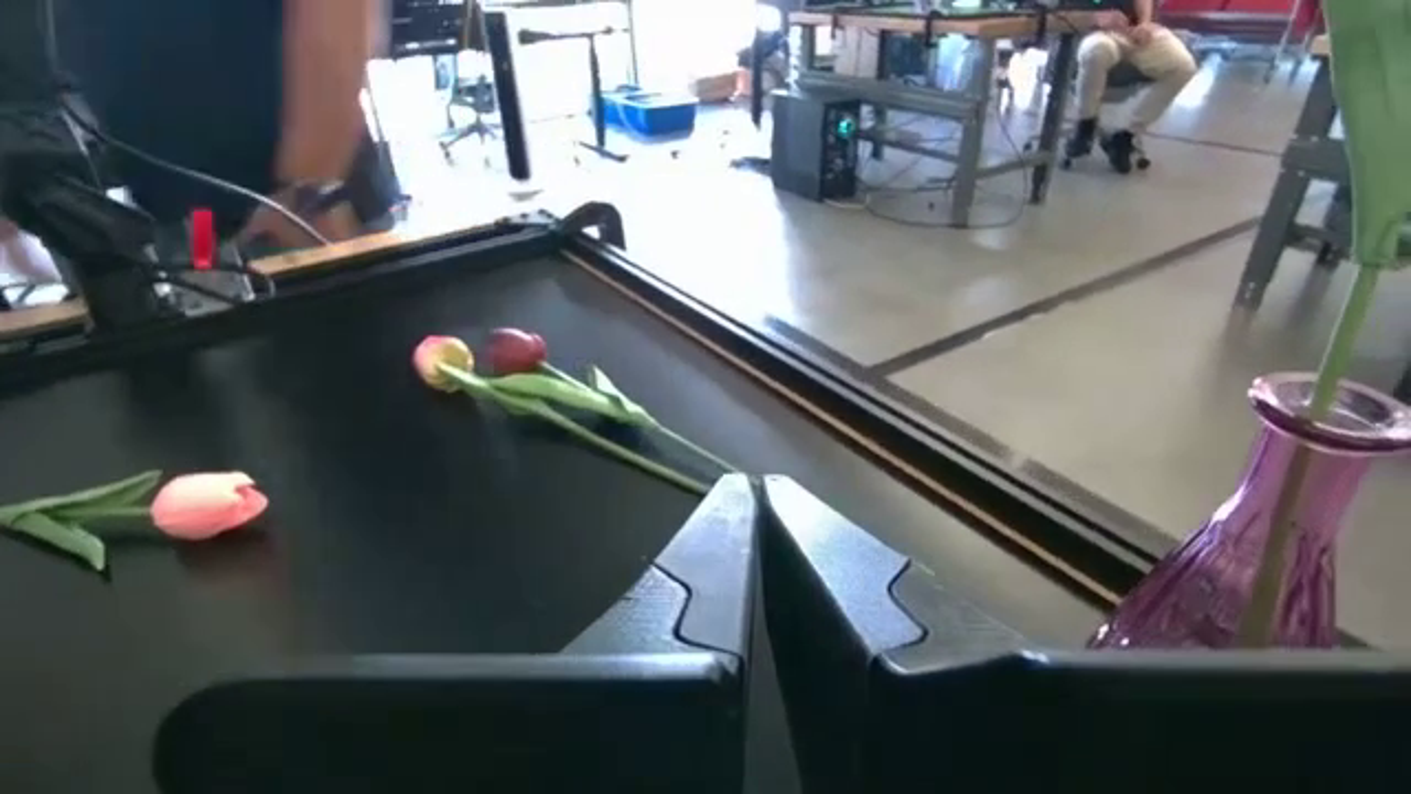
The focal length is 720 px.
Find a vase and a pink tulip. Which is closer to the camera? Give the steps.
Vase: pixel (1182, 609), depth ≈ 21.3 cm
Pink tulip: pixel (208, 506), depth ≈ 35.3 cm
Comparison: 21.3 < 35.3
Closer: vase
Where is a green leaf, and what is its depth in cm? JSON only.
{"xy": [56, 532], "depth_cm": 36.3}
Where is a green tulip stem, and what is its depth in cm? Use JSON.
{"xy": [1262, 614], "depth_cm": 19.6}
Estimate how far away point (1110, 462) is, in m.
1.70
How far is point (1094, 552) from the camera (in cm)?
31.9
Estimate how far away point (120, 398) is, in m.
0.51
